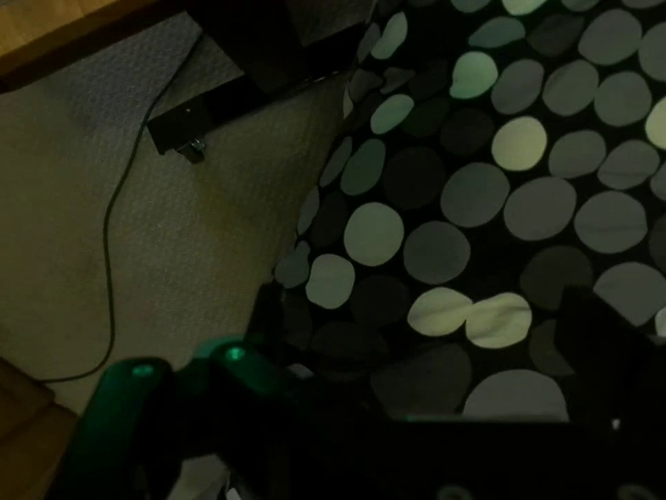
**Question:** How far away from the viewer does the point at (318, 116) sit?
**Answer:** 1174 mm.

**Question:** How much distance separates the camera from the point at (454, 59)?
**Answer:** 425 mm.

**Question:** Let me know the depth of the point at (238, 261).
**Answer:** 1236 mm.

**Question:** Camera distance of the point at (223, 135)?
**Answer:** 1202 mm.

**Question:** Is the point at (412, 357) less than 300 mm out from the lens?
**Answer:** No.

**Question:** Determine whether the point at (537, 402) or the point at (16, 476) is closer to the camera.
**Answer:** The point at (537, 402).

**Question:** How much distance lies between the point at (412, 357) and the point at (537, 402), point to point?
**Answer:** 107 mm.

